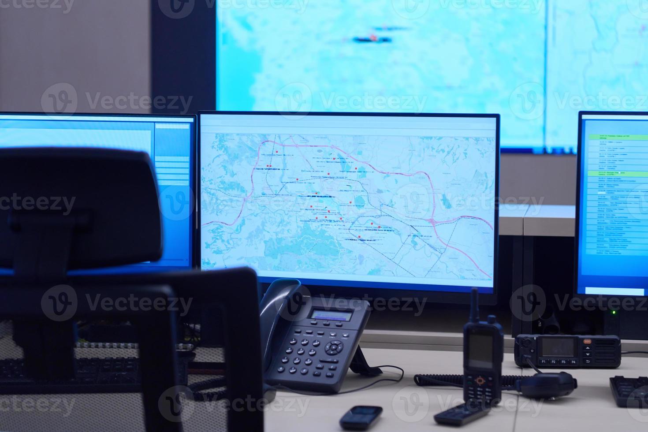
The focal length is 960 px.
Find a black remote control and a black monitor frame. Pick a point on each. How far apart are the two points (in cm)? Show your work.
Black remote control: at (462, 414), depth: about 145.8 cm
Black monitor frame: at (378, 292), depth: about 173.9 cm
Difference across the image: about 19.7 cm
Depth difference = 173.9 - 145.8 = 28.1 cm
Total distance = sqrt(difference across the image^2 + depth difference^2) = sqrt(19.7^2 + 28.1^2) = 34.3 cm
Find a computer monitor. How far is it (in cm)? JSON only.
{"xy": [352, 199], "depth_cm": 173.6}
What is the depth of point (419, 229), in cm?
171.2
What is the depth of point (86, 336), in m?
1.242
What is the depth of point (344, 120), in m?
1.744
